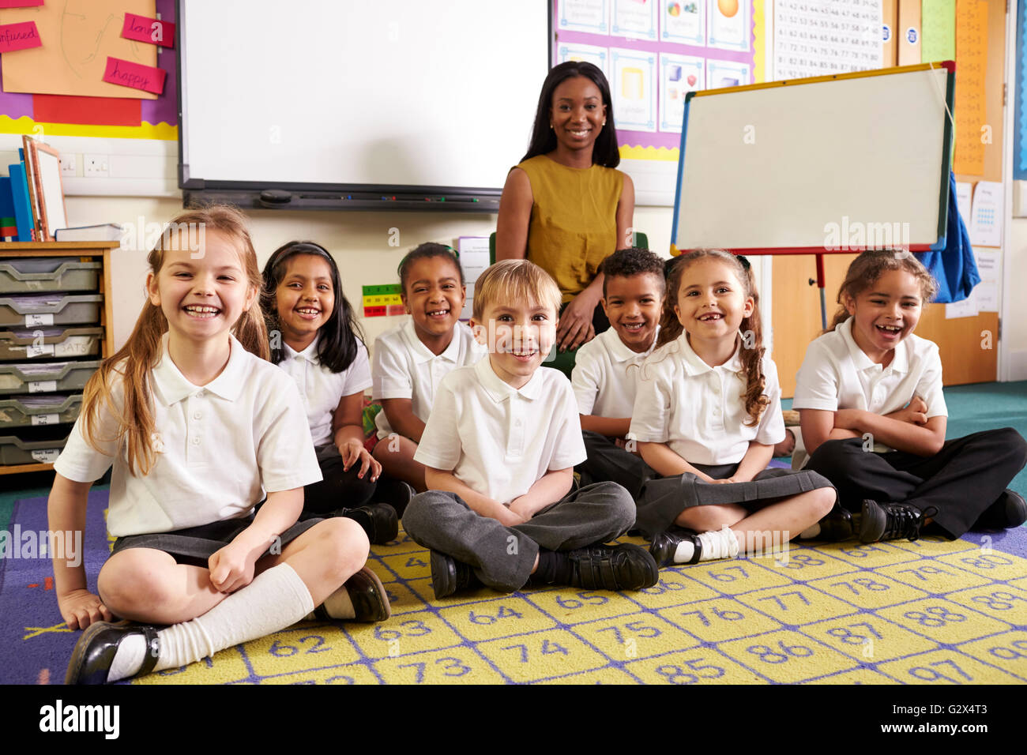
width of the black school shoe at x=612, y=567 in scene - 0.07 meters.
the buckle shoe at x=106, y=650 distance to camera - 1.66 meters.
breadth of the buckle shoe at x=106, y=650 - 0.08 meters.
depth of the pink paper card at x=134, y=75 - 3.11 meters.
length of the red paper card at x=86, y=110 - 0.27 meters.
farther of the red paper card at x=86, y=110 and the black school shoe at x=612, y=567 - The red paper card.
